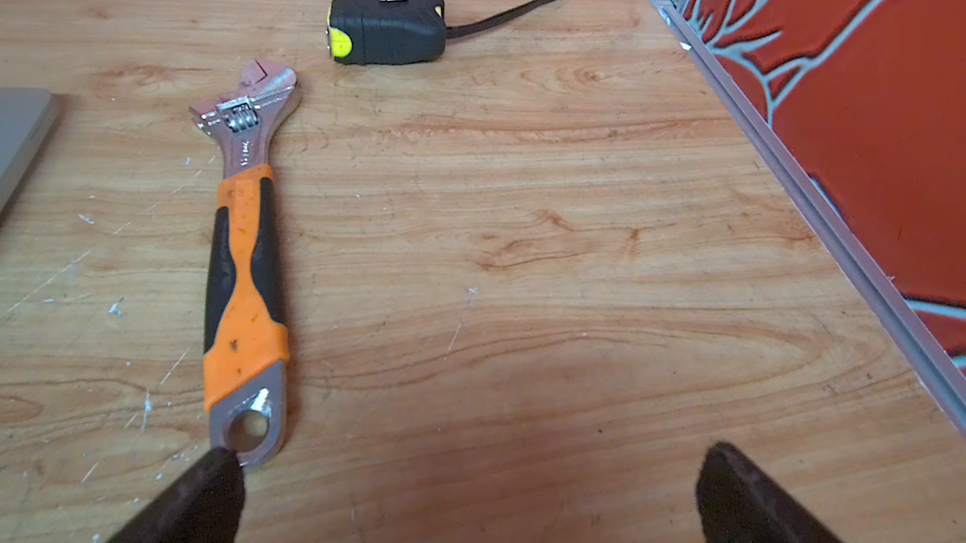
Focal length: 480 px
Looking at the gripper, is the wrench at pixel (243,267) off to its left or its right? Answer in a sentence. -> For the wrench at pixel (243,267), it's left.
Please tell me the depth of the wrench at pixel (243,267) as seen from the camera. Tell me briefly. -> Maybe 19.2 centimetres.
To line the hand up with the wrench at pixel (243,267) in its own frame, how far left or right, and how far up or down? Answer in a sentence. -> Move the gripper 9.3 centimetres to the left and 2.0 centimetres down.
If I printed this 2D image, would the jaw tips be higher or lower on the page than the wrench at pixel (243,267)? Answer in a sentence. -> In the 2D image, the jaw tips appear lower than the wrench at pixel (243,267).
